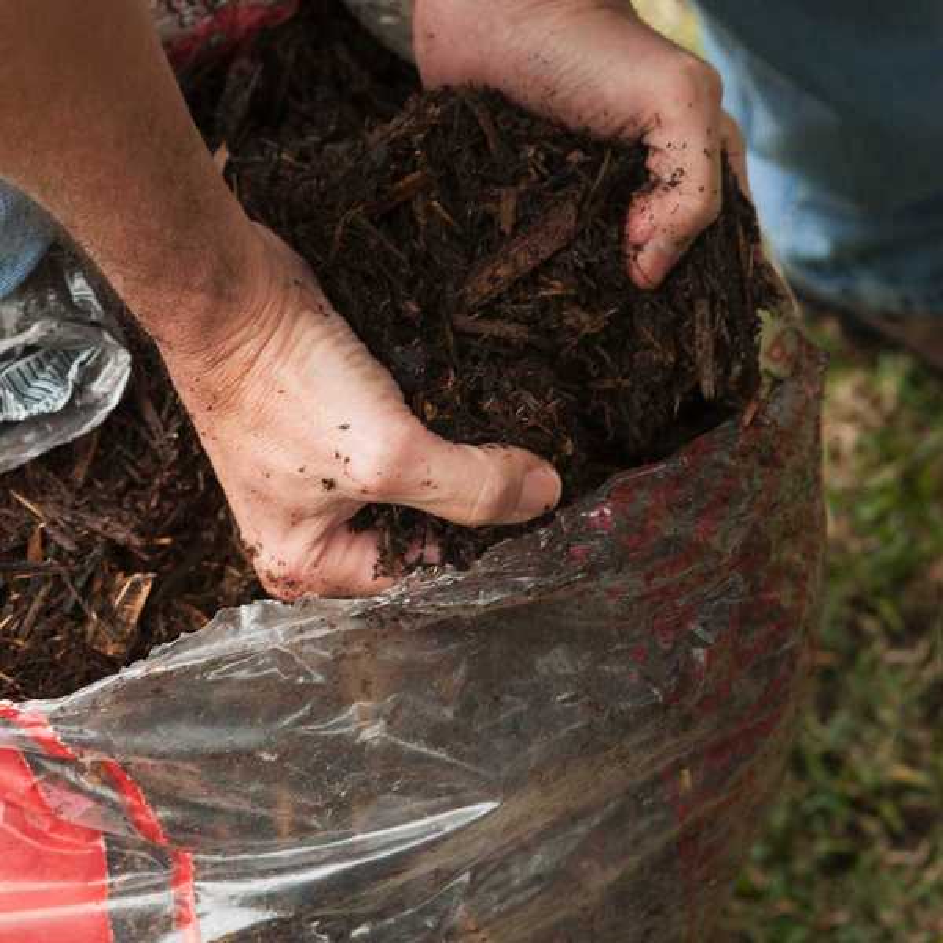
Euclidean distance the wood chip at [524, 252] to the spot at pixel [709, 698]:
193 millimeters
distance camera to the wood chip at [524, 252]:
795 millimeters
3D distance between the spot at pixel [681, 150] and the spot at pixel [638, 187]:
25 millimeters
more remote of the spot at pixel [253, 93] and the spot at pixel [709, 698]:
The spot at pixel [253, 93]
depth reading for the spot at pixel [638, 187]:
815 millimeters
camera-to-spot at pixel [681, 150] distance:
801 millimeters
